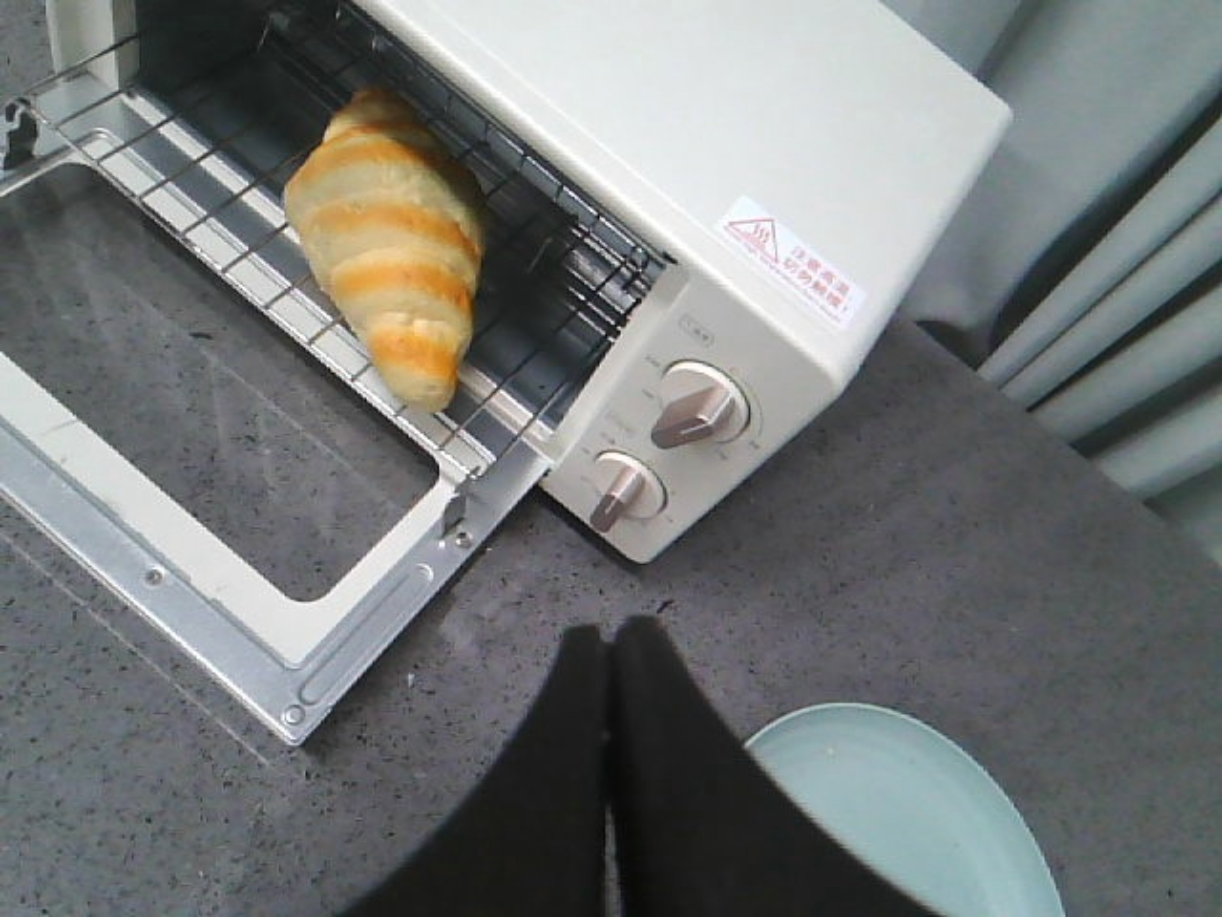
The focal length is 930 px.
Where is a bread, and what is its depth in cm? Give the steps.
Pixel: (384, 209)
Edge pixels: (327, 129), (470, 339)
Size in pixels = √((470 − 327)² + (339 − 129)²) = 254 px
True size ≈ 10.7 cm
Distance from the camera = focal length × true size ÷ size in pixels = 930 × 10.7 ÷ 254 = 39.2 cm
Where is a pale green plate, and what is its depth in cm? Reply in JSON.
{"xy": [884, 782], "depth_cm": 46.4}
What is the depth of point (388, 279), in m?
0.368
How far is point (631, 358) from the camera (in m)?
0.350
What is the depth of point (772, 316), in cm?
30.4
